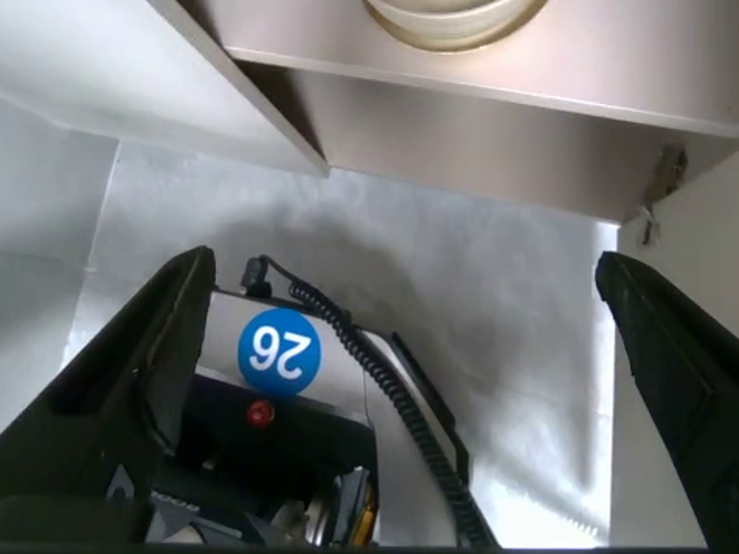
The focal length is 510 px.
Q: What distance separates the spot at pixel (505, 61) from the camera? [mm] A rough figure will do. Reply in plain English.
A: I'd say 357 mm.
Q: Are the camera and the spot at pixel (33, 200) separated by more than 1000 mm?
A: no
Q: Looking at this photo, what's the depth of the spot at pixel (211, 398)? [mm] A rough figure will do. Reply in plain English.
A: It's roughly 593 mm from the lens.
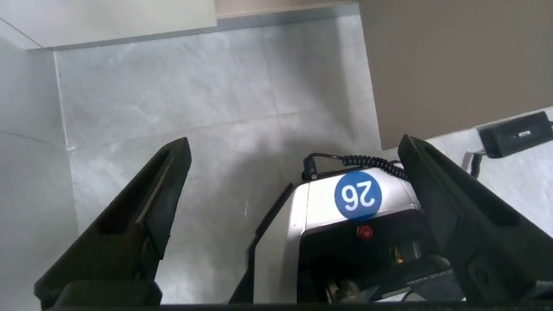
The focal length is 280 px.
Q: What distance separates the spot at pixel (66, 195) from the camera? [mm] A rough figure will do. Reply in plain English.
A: I'd say 680 mm.
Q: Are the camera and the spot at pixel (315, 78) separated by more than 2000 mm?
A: no
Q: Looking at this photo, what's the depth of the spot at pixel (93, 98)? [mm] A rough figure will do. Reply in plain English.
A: It's roughly 728 mm from the lens.
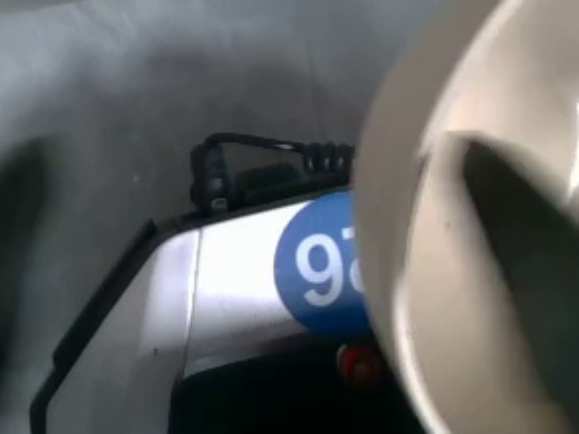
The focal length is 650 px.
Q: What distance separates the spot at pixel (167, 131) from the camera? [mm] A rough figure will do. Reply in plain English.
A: I'd say 622 mm.
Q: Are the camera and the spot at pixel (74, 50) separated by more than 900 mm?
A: no
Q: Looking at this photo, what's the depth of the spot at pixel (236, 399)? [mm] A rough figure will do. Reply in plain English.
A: It's roughly 461 mm from the lens.
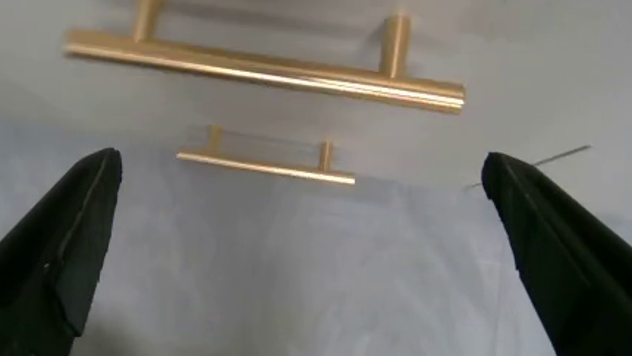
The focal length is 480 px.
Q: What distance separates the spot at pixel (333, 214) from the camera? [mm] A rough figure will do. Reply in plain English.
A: I'd say 608 mm.
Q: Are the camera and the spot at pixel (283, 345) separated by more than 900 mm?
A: no
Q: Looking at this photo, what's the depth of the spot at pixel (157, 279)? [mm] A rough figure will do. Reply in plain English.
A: It's roughly 587 mm from the lens.
